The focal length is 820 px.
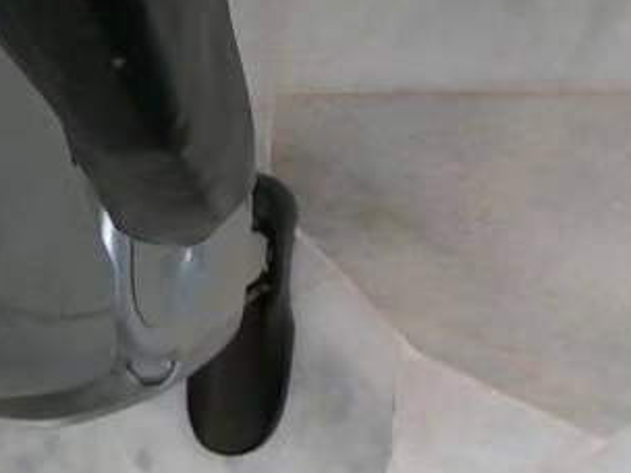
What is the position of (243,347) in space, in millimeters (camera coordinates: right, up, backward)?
(-46, -74, -553)

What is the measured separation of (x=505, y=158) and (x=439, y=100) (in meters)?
0.065

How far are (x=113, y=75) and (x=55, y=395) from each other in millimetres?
178

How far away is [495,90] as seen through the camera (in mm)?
592

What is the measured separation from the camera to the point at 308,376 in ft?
1.926

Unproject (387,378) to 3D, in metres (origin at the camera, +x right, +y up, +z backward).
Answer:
(0.052, -0.102, -0.582)

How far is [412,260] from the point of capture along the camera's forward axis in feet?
1.930

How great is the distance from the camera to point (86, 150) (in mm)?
76

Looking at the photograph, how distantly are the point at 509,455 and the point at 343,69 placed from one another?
303mm

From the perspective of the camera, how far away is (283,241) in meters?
0.562

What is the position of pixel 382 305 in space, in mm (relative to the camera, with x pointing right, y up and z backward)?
(49, -50, -587)

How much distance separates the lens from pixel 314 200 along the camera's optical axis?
0.597 meters

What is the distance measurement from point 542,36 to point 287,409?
0.330m

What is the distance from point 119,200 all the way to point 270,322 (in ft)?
1.557

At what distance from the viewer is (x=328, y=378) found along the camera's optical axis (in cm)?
58.6

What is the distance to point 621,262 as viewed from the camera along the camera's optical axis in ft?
1.888

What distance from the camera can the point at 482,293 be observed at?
0.582m

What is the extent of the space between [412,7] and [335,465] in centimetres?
33.8
